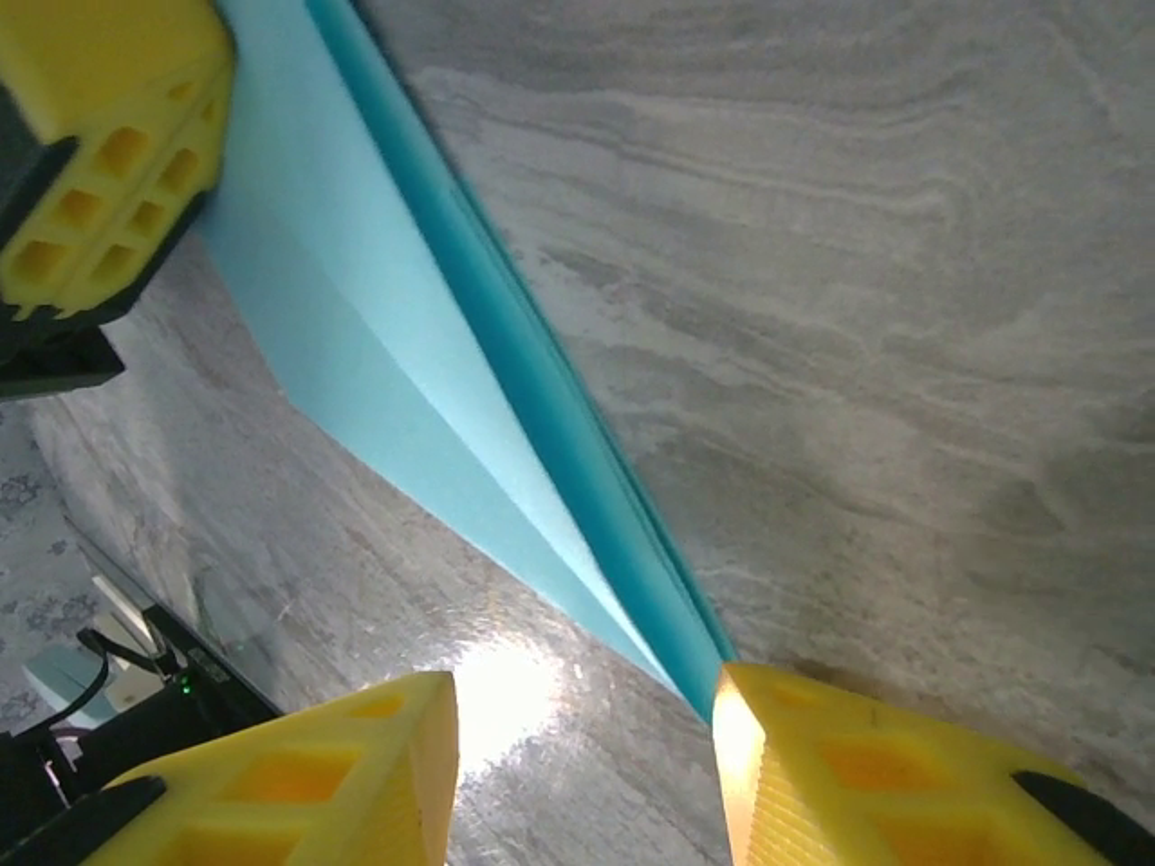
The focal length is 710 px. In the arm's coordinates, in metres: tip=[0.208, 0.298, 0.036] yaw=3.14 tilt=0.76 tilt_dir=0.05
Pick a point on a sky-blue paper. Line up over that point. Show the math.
Sky-blue paper: pixel (390, 314)
Spot straight below the gripper: (684, 617)
Offset right in the picture ≈ -0.065 m
Offset up in the picture ≈ 0.036 m
Picture right, in the arm's axes = (cos(yaw), sin(yaw)) = (cos(3.14), sin(3.14)) = (-1.000, 0.002)
Picture up, in the arm's axes = (-sin(yaw), cos(yaw)) = (-0.002, -1.000)
Move = offset right × picture right + offset up × picture up = -0.065 × (-1.000, 0.002) + 0.036 × (-0.002, -1.000) = (0.065, -0.036) m
Goal = tip + move = (0.208, 0.298) + (0.065, -0.036) = (0.273, 0.262) m
Distance to move = √(0.065² + (-0.036)²) = 0.074 m
Lined up to begin with (within 0.02 m)? 0.074 ≥ 0.02, so no
